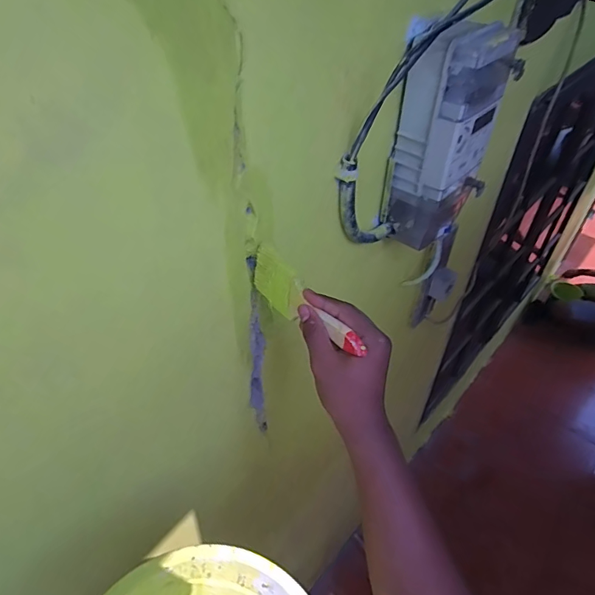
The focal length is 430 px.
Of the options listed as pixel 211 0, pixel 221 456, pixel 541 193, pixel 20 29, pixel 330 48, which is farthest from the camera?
pixel 541 193

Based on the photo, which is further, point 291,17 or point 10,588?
point 10,588

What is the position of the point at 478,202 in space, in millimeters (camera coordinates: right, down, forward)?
(516, -270, 1218)

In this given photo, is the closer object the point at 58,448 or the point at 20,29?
the point at 20,29

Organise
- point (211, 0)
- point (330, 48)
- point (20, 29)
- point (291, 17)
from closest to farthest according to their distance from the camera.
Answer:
point (20, 29) < point (211, 0) < point (291, 17) < point (330, 48)

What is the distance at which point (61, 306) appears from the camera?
35.2 cm

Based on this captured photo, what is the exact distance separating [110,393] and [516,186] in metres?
1.195

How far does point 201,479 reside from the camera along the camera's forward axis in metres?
0.698

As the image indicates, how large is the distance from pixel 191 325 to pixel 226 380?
14.5 cm

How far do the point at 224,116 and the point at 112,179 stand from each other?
11.3 cm

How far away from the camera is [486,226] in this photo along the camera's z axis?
127.4 cm

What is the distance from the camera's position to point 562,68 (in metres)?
1.023

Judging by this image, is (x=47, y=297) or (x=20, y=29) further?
(x=47, y=297)

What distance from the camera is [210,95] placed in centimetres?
35.2

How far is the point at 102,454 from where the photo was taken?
0.480m

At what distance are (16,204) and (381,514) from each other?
0.372 metres

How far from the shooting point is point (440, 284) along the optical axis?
1035 mm

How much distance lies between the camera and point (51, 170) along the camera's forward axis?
0.981 ft

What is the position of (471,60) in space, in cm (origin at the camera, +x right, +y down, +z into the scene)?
(20.2, -27.4, 49.4)

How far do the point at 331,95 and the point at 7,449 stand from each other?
1.560 feet

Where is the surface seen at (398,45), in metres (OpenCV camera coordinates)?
(0.121, -0.302, 0.512)

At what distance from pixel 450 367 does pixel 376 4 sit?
76.64 inches

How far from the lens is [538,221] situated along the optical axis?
216.0cm
